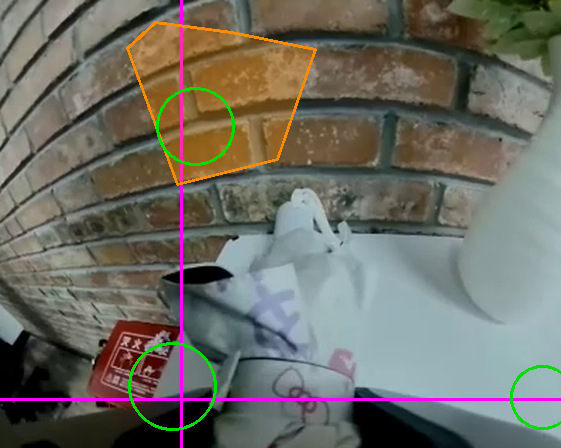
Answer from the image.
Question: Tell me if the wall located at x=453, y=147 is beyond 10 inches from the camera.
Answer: No

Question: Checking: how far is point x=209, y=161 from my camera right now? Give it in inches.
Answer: Looking through the camera, point x=209, y=161 is about 9 inches away.

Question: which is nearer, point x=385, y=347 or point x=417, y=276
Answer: Between point x=417, y=276 and point x=385, y=347, the nearer to the camera turns out to be point x=385, y=347.

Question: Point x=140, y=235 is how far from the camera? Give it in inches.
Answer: The distance from the camera to point x=140, y=235 is 11 inches.

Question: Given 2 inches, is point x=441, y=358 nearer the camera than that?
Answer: No

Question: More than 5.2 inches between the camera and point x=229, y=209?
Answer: Yes

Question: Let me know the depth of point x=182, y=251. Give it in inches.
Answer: Looking through the camera, point x=182, y=251 is about 12 inches away.

